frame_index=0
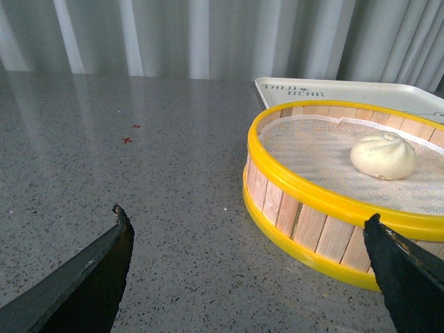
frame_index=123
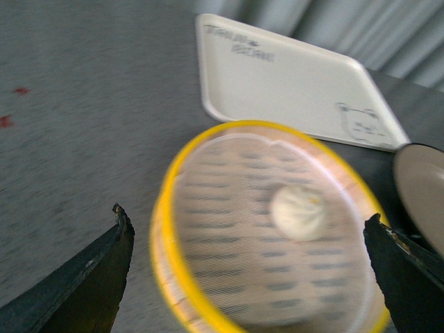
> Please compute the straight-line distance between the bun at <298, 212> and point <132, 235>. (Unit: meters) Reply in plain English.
That's roughly 0.190 m.
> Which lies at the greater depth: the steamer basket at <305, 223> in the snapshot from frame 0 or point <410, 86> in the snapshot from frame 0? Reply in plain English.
point <410, 86> in the snapshot from frame 0
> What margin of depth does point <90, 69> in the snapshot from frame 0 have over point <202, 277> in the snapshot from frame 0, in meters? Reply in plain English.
Looks like 0.465 m.
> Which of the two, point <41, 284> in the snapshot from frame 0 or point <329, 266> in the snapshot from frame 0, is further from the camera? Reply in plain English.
Point <329, 266> in the snapshot from frame 0 is farther.
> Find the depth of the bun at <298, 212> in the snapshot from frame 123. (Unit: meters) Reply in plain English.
0.257 m.
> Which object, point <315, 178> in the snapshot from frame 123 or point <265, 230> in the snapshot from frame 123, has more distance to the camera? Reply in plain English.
Point <315, 178> in the snapshot from frame 123 is more distant.
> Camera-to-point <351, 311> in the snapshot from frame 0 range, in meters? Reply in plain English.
Depth: 0.181 m.
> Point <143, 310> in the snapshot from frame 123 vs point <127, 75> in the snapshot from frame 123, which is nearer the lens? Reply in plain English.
point <143, 310> in the snapshot from frame 123
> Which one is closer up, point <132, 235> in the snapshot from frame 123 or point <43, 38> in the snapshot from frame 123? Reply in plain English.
Should be point <132, 235> in the snapshot from frame 123.
